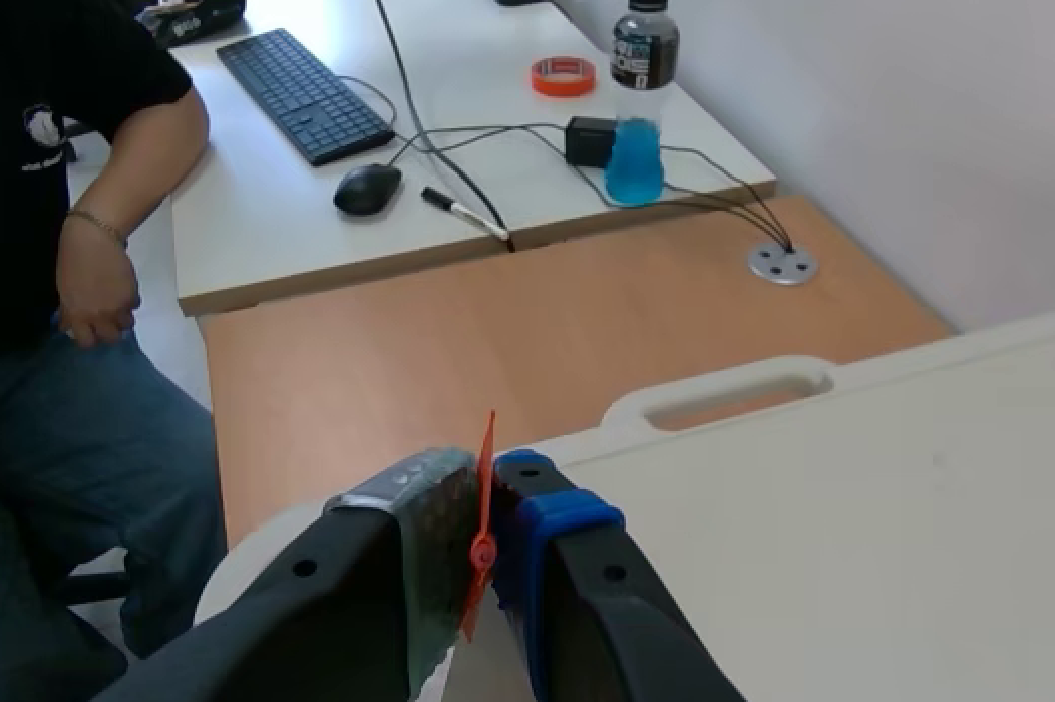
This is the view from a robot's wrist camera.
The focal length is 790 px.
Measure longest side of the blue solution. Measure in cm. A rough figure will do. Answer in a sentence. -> The longest visible dimension of the blue solution is 9 centimeters.
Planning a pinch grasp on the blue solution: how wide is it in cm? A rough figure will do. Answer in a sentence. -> Measured across, the blue solution comes to 6 centimeters.
